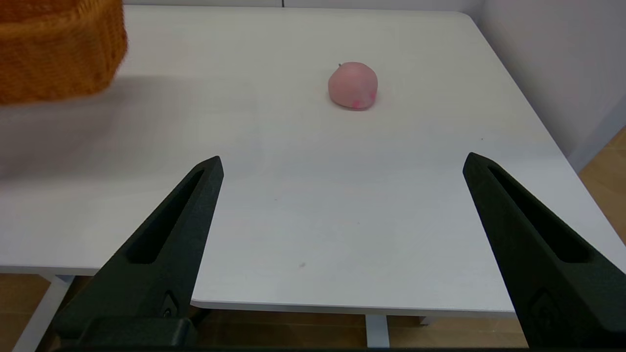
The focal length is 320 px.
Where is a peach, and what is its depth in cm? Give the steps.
Location: (353, 85)
Edges: (328, 82), (377, 89)
Size in the image = sqrt((377 - 328)**2 + (89 - 82)**2) = 49 px
Real size ~ 6.4 cm
Depth = focal length * real size / size in the image = 320 * 6.4 / 49 = 41.8 cm
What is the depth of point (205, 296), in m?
0.247
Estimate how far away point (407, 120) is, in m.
0.398
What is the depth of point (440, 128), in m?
0.388
